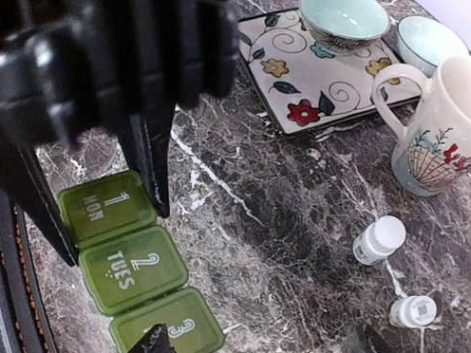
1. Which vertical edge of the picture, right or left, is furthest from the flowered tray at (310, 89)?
left
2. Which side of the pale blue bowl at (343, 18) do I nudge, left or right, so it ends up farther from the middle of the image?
left
